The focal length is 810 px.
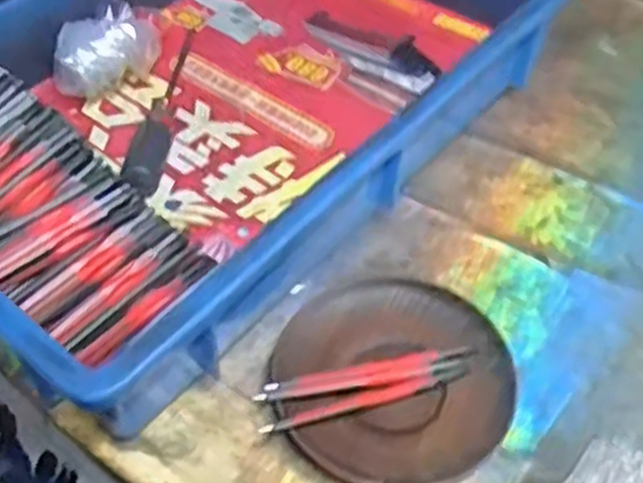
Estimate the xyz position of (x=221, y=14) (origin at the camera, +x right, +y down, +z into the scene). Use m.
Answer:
(-0.077, -0.175, 0.614)

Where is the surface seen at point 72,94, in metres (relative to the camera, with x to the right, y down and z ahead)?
(-0.164, -0.097, 0.522)

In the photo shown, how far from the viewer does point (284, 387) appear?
1.296ft

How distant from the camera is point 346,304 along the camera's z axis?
436 mm

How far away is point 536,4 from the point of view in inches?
19.95

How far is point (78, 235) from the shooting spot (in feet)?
1.446

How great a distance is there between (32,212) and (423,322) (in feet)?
0.726

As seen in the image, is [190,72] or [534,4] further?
[190,72]

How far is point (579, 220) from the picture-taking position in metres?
0.482

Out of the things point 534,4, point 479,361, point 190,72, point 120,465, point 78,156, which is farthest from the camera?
point 190,72

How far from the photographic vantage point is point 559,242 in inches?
18.54

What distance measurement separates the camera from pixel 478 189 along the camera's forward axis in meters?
0.514

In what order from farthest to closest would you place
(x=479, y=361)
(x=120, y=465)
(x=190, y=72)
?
(x=190, y=72) > (x=479, y=361) > (x=120, y=465)

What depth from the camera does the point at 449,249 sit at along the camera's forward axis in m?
0.480

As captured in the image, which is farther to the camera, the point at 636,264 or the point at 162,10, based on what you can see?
the point at 162,10

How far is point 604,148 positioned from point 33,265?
13.97 inches

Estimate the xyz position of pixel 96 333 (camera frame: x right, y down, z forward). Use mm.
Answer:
(-119, 49, 425)

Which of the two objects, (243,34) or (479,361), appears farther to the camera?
(243,34)

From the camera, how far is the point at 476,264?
46.9 centimetres

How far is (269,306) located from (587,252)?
18.0 centimetres

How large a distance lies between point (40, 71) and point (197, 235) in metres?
0.181

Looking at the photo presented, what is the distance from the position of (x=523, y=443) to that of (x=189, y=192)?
0.782ft

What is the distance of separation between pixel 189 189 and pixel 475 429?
21.9 centimetres
